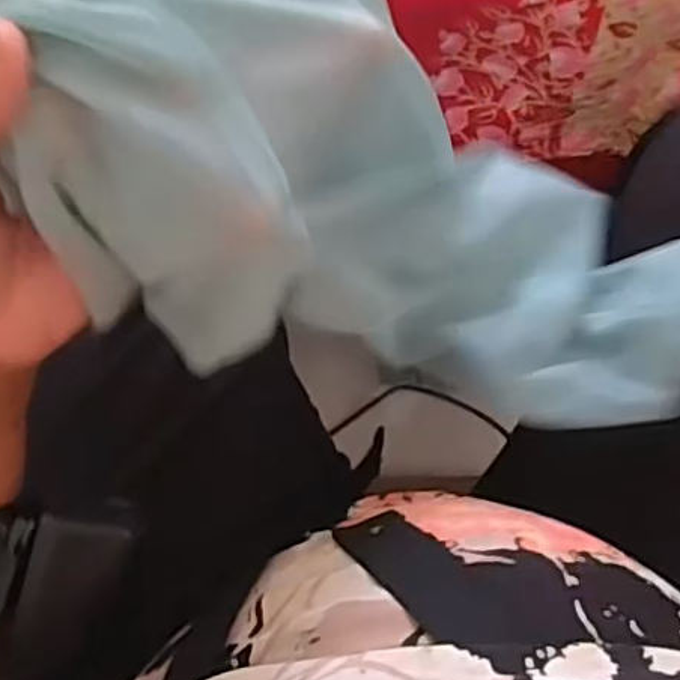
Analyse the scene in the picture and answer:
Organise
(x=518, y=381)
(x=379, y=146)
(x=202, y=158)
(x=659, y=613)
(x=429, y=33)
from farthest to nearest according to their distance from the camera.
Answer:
(x=429, y=33) > (x=518, y=381) > (x=659, y=613) > (x=379, y=146) > (x=202, y=158)

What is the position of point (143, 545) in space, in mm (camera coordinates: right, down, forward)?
(-88, 91, 385)

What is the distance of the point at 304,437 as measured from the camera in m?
0.464

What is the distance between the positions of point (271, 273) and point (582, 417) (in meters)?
0.200

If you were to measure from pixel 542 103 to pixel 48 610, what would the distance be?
0.364 metres

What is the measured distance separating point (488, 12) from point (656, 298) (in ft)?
0.579

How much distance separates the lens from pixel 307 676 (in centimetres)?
29.0

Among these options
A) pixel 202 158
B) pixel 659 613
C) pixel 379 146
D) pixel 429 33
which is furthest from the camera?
pixel 429 33

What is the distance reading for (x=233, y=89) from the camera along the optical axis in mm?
206

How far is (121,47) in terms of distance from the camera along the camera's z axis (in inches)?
7.75

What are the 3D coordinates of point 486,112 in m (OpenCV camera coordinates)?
(0.087, -0.136, 0.488)

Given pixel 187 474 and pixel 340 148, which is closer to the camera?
pixel 340 148

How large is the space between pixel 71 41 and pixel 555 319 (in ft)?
0.885

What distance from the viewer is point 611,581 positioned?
0.355 meters

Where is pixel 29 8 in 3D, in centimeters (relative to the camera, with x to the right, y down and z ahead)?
(-7.1, -7.6, 19.1)

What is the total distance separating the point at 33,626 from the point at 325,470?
19.5 cm

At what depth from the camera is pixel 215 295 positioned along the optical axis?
0.259 metres

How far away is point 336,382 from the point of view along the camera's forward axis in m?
0.735

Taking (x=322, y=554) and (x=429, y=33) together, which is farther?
(x=429, y=33)

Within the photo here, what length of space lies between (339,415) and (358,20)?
0.538 m

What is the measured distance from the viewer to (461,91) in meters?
0.481

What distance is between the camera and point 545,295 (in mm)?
399

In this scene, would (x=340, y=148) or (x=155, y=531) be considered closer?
(x=340, y=148)
